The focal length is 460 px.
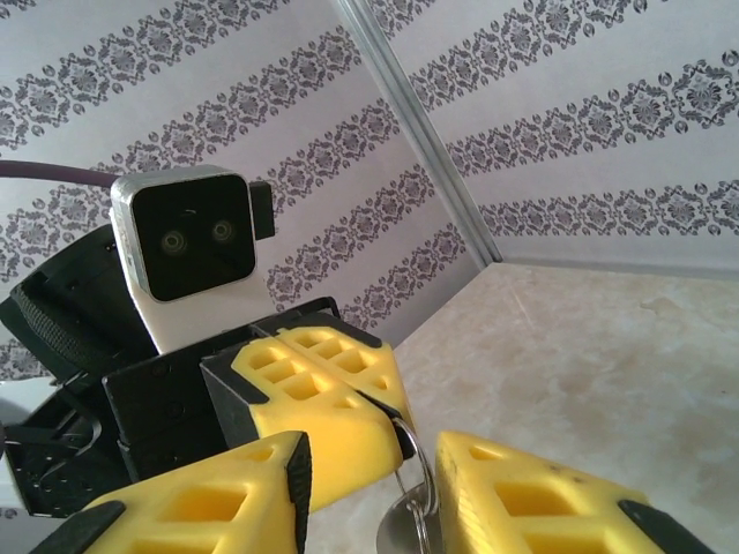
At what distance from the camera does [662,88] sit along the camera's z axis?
0.480 meters

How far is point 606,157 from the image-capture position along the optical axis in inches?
22.97

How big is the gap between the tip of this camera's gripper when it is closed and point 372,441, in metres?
0.023

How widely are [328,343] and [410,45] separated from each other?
0.721 metres

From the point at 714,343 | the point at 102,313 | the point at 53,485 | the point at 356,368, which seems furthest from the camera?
the point at 714,343

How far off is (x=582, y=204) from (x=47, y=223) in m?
0.762

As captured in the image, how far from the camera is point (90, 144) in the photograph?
63.9 centimetres

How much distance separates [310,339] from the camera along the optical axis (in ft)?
0.529

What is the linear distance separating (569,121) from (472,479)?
2.063 feet

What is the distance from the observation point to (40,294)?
0.205m

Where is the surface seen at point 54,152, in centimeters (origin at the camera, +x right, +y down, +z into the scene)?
(-43.6, -17.9, 62.2)

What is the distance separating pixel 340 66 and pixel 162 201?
2.337ft

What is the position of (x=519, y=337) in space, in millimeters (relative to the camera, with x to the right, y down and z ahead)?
(210, 78, 638)

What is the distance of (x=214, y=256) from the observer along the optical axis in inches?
6.77

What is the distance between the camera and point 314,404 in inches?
4.81

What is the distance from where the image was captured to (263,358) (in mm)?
150

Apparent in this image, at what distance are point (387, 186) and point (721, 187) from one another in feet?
1.633

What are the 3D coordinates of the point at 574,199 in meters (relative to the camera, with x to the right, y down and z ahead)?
(0.303, -0.123, 0.670)

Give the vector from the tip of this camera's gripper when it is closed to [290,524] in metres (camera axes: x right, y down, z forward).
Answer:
(-0.014, 0.006, -0.016)

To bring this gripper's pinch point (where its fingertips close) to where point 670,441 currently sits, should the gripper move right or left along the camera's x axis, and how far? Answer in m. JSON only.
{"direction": "right", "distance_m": 0.262}

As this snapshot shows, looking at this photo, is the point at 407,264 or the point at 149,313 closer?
the point at 149,313

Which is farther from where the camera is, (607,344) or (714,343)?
(607,344)

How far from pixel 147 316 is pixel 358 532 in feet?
1.411

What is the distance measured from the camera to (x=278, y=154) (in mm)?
750

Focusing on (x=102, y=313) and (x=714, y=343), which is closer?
(x=102, y=313)

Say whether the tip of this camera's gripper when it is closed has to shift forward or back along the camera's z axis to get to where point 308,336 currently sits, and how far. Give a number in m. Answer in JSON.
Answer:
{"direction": "forward", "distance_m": 0.068}

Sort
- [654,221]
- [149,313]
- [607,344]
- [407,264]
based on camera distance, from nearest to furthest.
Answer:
1. [149,313]
2. [607,344]
3. [654,221]
4. [407,264]
